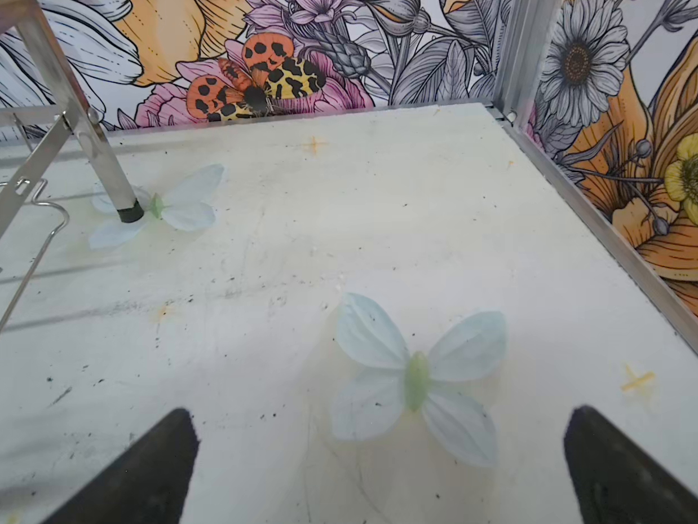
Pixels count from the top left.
How much does the wrist need to advance for the fingertips to be even with the rack leg near [109, 171]?
Options: 5.2in | 7.6in
7.6in
How far left or right should I steer the arm to line up with the rack leg near [109, 171]?
Options: right: 7.5in | left: 7.5in
left: 7.5in
